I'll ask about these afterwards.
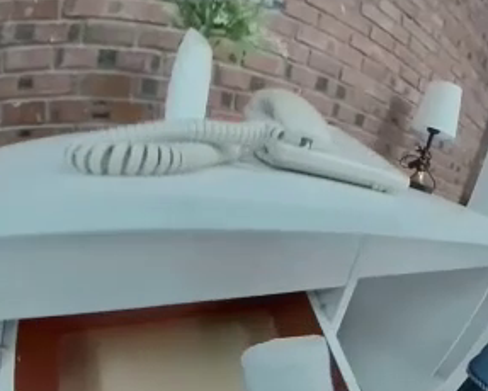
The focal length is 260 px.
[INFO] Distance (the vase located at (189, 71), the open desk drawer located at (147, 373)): 469 mm
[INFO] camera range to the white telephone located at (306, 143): 235 mm
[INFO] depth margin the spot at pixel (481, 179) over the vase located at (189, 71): 637 mm
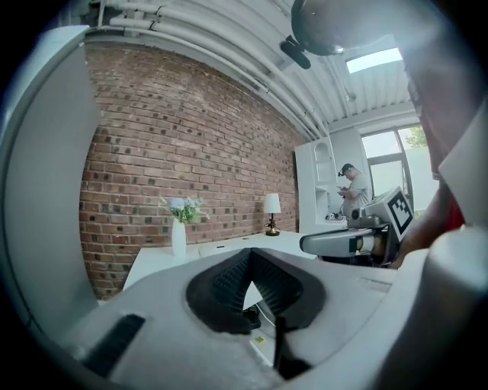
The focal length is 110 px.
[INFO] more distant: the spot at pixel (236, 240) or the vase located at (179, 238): The spot at pixel (236, 240)
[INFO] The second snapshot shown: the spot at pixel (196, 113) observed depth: 788 mm
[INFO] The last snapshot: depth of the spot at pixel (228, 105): 994 mm
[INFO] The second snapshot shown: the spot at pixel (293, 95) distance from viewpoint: 1397 mm
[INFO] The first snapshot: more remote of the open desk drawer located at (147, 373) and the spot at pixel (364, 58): The spot at pixel (364, 58)
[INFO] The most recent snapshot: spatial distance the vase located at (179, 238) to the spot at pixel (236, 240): 452 mm
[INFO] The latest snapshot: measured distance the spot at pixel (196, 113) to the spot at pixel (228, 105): 386 mm
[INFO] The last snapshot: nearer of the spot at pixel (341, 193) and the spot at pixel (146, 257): The spot at pixel (146, 257)
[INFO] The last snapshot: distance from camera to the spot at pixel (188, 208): 529 mm
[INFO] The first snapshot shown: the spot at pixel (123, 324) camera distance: 251 mm
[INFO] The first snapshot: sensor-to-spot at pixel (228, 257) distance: 166 mm
